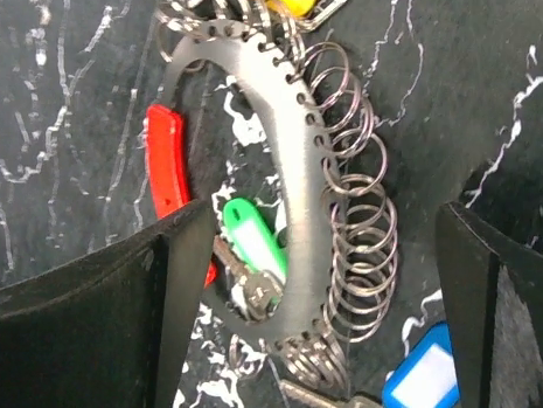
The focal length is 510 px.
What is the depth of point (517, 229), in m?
0.157
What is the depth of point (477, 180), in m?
0.160
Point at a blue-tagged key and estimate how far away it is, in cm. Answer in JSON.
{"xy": [420, 394], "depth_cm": 18.0}
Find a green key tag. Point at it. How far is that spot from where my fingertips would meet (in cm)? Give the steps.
Where the fingertips would meet: at (320, 211), depth ≈ 14.9 cm
Green key tag: at (255, 244), depth ≈ 20.7 cm
Ahead = object depth - fingertip depth = 20.7 - 14.9 = 5.8 cm
Right of the fingertips ≈ -3.0 cm
Down from the fingertips ≈ 2.1 cm
Total distance = sqrt(ahead^2 + right^2 + down^2) = sqrt(5.8^2 + (-3.0)^2 + 2.1^2) = 6.9 cm
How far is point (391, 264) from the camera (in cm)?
18.0
